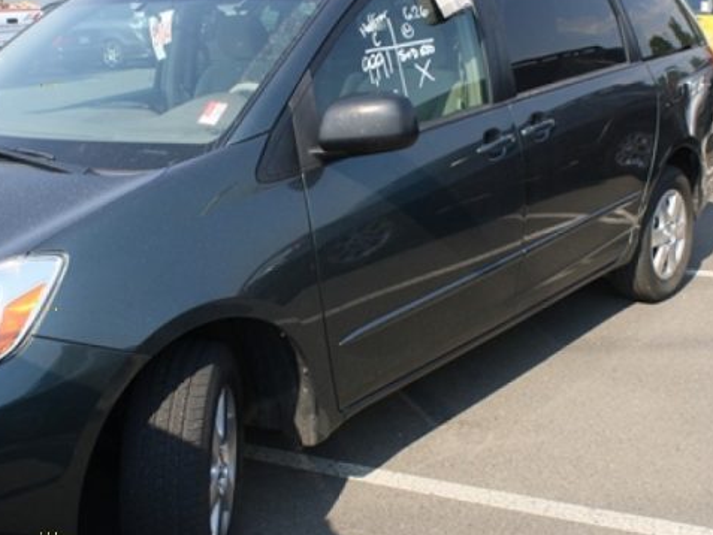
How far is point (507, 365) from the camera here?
15.7 feet

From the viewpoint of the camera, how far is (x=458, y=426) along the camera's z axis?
13.7ft

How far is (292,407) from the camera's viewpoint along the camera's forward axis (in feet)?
10.7

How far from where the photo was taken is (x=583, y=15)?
4.79 meters

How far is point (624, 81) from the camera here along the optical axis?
493 cm

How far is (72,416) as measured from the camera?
253 cm

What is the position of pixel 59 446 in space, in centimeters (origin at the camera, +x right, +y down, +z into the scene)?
(-72, 43, 253)

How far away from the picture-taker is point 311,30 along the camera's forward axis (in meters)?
3.39

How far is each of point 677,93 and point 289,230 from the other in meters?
3.12

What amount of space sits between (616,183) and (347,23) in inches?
74.9

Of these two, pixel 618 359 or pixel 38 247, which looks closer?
pixel 38 247

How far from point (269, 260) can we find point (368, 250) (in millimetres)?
472

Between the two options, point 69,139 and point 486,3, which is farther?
point 486,3

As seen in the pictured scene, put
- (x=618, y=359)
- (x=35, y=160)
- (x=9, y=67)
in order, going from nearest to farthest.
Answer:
1. (x=35, y=160)
2. (x=9, y=67)
3. (x=618, y=359)

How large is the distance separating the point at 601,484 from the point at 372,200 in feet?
4.30

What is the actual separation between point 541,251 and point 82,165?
6.68 feet

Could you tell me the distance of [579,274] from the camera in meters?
4.77

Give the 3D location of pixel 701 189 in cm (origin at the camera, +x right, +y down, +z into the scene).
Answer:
(198, -45, 599)

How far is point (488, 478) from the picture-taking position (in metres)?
3.76

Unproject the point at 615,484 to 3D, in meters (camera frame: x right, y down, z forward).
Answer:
(0.91, 0.76, 3.71)

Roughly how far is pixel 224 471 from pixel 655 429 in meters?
1.90

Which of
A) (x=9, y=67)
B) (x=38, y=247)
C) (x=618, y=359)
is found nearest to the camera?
(x=38, y=247)

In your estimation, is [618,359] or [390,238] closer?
[390,238]
